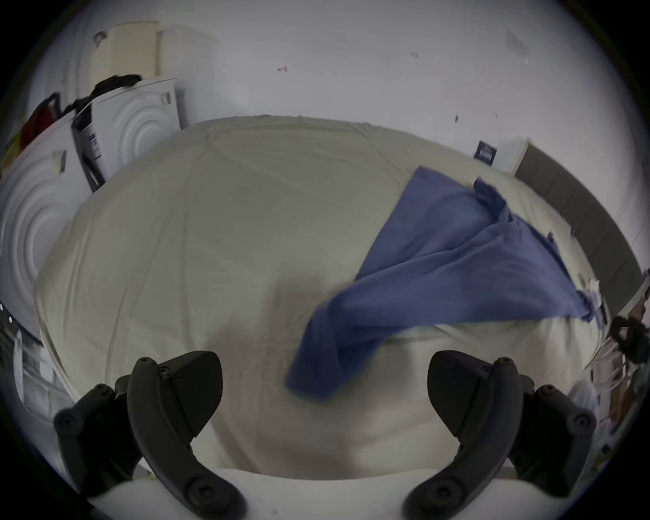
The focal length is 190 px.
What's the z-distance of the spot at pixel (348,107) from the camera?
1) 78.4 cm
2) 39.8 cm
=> 1)
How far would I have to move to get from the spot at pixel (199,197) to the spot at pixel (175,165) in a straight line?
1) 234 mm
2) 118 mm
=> 1)
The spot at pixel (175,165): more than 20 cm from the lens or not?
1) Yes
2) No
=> 1)
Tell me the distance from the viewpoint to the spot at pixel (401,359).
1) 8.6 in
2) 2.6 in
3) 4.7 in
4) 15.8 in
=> 3)
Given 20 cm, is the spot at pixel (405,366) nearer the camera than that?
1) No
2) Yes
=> 2)
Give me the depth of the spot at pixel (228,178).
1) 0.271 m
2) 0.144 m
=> 1)
